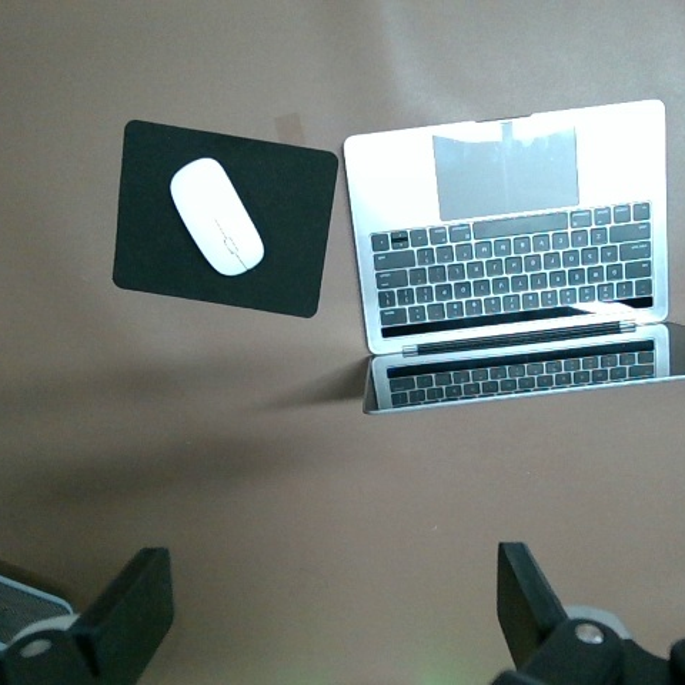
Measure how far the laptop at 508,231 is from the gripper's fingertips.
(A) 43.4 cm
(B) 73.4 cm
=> (A) 43.4 cm
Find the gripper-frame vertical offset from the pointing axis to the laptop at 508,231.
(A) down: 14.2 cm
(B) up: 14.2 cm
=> (B) up: 14.2 cm
